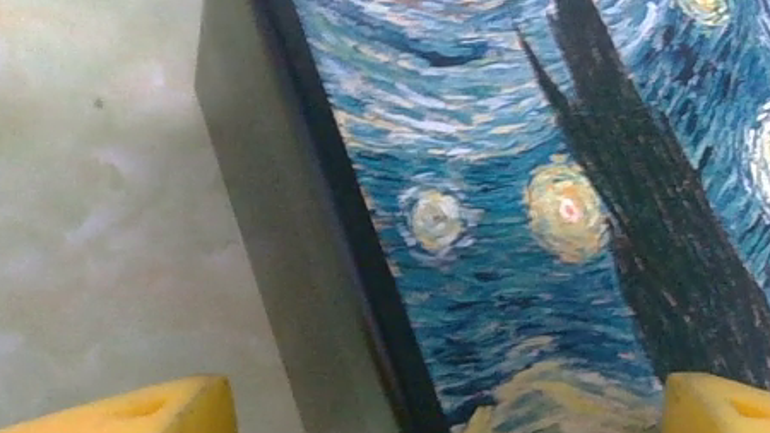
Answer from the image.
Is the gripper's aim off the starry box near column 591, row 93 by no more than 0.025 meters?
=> No.
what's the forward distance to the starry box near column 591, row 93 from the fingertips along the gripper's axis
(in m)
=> 0.029
